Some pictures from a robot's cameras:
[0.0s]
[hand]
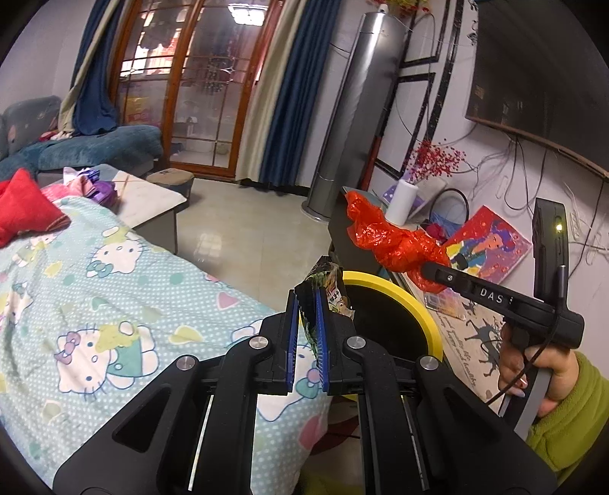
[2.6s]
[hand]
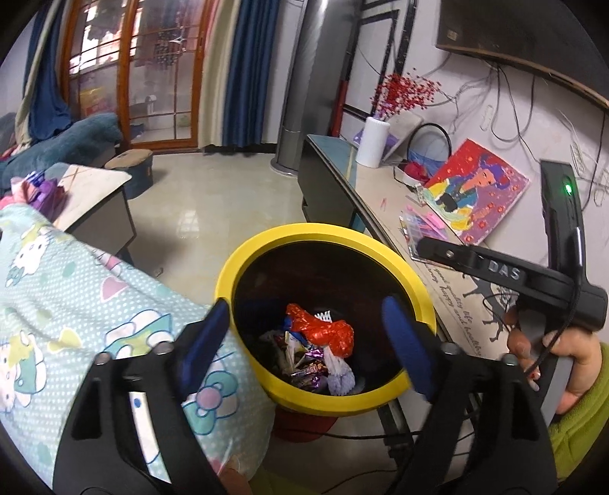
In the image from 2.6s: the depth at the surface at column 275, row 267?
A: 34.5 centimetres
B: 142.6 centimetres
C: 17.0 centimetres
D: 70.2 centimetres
A
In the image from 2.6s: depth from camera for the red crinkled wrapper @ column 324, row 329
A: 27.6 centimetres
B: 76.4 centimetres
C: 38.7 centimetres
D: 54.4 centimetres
C
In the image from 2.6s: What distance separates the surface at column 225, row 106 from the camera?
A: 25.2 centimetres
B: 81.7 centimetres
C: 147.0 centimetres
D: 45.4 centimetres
C
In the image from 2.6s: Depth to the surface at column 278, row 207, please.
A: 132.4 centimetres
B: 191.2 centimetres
A
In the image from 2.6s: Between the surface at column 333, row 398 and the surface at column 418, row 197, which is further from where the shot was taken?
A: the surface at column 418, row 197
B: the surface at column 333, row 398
A
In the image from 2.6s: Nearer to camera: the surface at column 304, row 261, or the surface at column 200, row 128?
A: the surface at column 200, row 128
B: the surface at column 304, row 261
B
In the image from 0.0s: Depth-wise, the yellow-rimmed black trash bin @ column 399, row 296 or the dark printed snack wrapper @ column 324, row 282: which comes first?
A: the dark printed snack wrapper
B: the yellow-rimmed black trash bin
A
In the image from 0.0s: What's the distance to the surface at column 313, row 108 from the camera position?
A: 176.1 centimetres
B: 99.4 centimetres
A
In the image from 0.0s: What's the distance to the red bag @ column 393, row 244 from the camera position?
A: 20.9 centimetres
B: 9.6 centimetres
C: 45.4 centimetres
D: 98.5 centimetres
A
